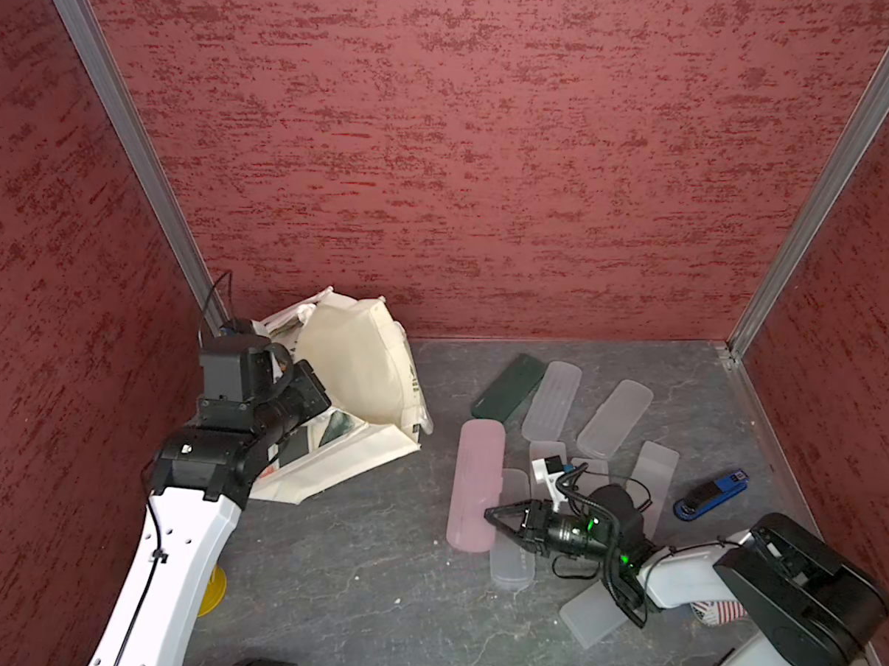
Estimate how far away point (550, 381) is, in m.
1.147
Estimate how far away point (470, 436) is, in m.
0.889
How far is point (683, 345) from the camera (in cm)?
123.3
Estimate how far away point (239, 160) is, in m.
0.929
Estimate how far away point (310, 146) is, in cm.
90.9
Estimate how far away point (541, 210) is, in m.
0.996
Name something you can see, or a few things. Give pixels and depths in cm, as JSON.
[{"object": "frosted translucent pencil case", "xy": [612, 425], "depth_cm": 108.4}, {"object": "blue black stapler", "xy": [730, 484], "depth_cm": 96.4}]
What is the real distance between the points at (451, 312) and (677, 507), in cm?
62.1
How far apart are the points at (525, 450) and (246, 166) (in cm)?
72.5
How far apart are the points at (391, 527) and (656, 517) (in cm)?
46.9
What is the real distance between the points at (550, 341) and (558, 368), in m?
0.105
